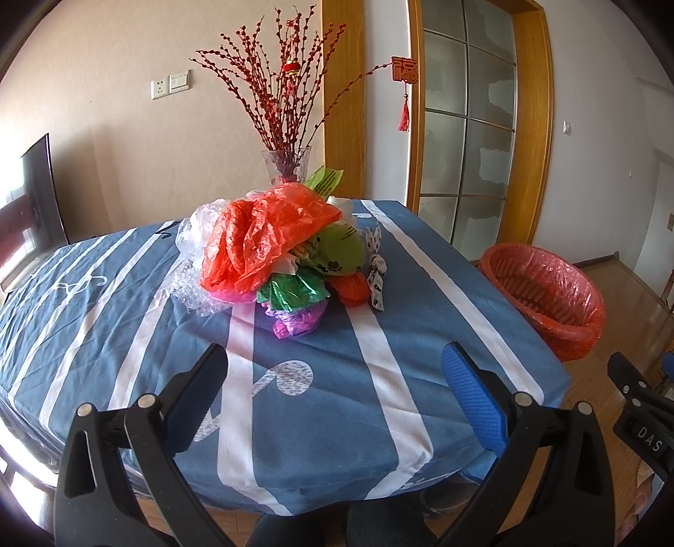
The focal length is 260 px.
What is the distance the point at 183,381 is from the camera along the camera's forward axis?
7.4 cm

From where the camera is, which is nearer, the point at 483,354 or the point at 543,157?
the point at 483,354

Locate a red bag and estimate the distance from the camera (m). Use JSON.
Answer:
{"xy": [261, 240], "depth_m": 0.211}

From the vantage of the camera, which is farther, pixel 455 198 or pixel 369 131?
pixel 455 198

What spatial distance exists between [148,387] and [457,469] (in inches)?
11.84

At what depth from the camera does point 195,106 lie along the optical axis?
2.341 ft

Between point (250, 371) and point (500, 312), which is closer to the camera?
point (250, 371)

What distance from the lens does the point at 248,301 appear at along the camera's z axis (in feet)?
0.848

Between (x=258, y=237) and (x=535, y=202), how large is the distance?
1.729 m

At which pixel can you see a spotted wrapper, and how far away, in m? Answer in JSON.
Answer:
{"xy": [376, 269], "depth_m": 0.322}

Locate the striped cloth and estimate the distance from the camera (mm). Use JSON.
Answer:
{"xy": [295, 421], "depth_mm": 176}

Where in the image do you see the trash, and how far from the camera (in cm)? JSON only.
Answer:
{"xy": [278, 253], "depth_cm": 21.3}

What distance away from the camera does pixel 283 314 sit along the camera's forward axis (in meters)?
0.232

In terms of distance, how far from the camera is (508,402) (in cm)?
6.3

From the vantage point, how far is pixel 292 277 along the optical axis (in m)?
0.243

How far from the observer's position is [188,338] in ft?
0.799

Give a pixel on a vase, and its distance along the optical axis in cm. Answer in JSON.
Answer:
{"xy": [287, 166], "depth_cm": 62.6}

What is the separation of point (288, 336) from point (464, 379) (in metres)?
0.195

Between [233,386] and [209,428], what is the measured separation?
46 mm

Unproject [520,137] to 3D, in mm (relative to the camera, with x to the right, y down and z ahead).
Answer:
(1227, -912, 1204)

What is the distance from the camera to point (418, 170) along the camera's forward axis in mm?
1004

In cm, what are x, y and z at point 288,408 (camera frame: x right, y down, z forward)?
(-3.8, 10.7, 18.6)
